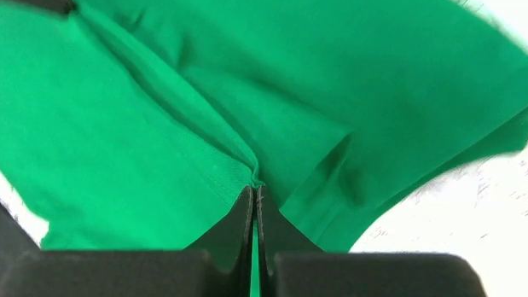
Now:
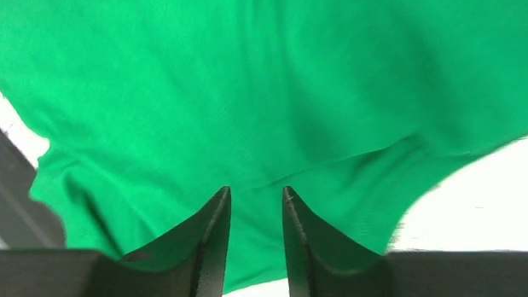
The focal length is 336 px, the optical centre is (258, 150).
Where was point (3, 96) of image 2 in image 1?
[12, 187]
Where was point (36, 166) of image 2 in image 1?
[40, 246]
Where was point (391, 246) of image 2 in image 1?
hidden
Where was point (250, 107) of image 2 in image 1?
[200, 183]
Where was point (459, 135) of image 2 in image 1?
[366, 193]
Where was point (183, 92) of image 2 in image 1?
[148, 174]
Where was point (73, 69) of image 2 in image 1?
[64, 162]
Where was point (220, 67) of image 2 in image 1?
[173, 152]
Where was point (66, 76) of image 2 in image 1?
[59, 167]
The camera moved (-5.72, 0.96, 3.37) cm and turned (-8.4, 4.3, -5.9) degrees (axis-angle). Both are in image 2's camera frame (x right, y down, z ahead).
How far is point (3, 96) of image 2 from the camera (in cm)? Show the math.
Match in image 1: (12, 187)
Lens distortion: small
Without the rotation = (12, 187) rotated by (8.4, -4.3, 5.9) degrees = (-29, 110)
Parallax in x = -29 - 3 = -32 px
Pixels from centre = -29 - 258 = -287 px
Depth = (focal length * move right - pixels from centre * move ahead) / parallax = (336 * (-5.72) - (-287) * 3.37) / (-32) = (-1921.92 - (-967.19)) / (-32) = -954.73 / (-32) = 29.8 cm
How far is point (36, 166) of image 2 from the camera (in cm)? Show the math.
Match in image 1: (40, 246)
Lens distortion: small
Without the rotation = (40, 246) rotated by (8.4, -4.3, 5.9) degrees = (2, 174)
Parallax in x = 2 - 36 = -34 px
Pixels from centre = 2 - 258 = -256 px
Depth = (focal length * move right - pixels from centre * move ahead) / parallax = (336 * (-5.72) - (-256) * 3.37) / (-34) = (-1921.92 - (-862.72)) / (-34) = -1059.2 / (-34) = 31.2 cm
